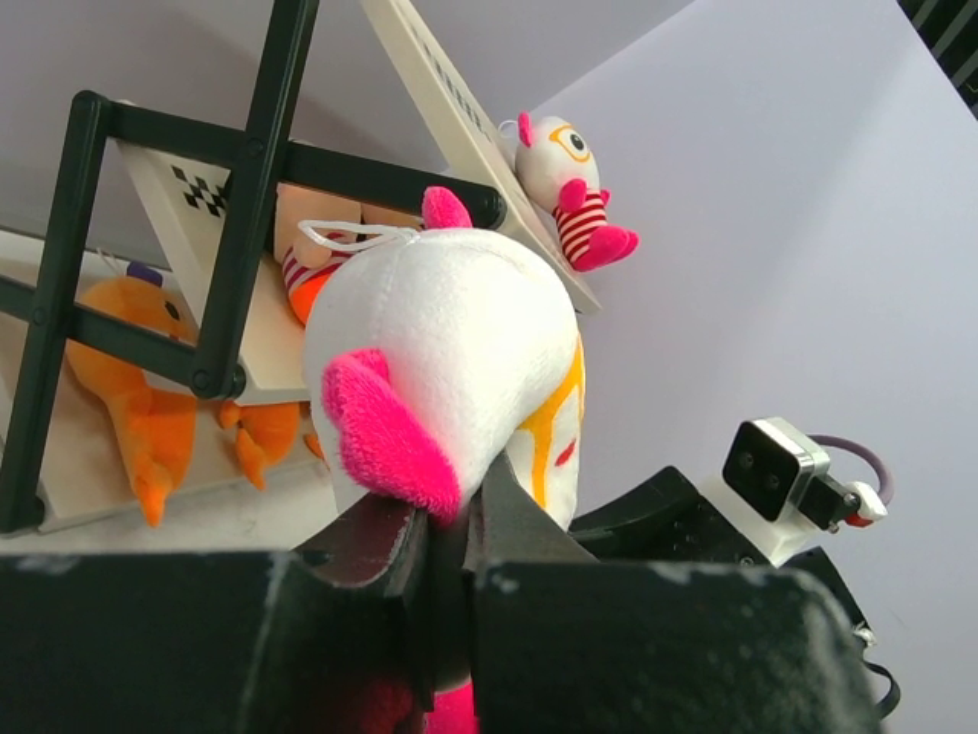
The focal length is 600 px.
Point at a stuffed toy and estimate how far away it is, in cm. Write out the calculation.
Position in the image: (555, 159)
Edges: (523, 112), (611, 262)
Span in the image = sqrt((611 - 523)^2 + (262 - 112)^2) = 174 px
Actual span: about 19.4 cm
Distance from the camera = focal length * actual span / span in the image = 600 * 19.4 / 174 = 66.9 cm
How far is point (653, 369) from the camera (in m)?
0.81
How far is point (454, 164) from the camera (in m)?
0.37
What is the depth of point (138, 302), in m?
0.52
